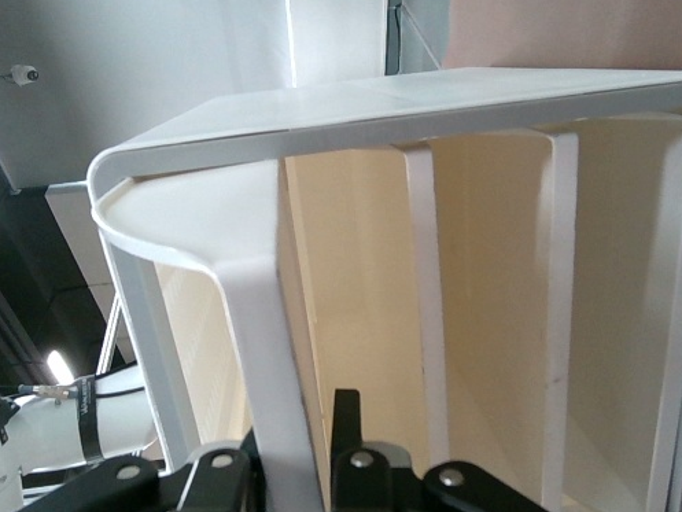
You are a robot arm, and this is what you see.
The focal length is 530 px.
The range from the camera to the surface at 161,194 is 19 centimeters.
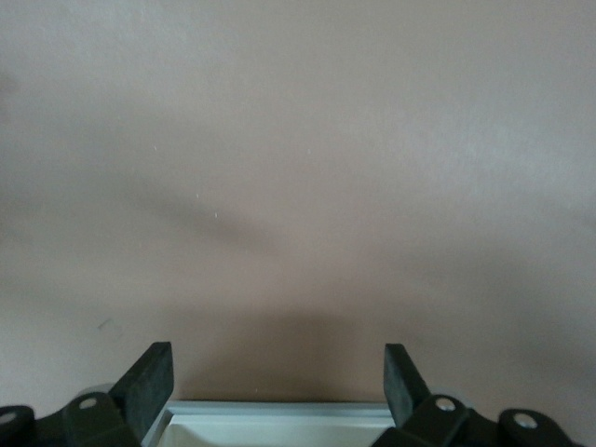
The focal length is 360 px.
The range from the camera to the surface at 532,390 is 39 centimeters.
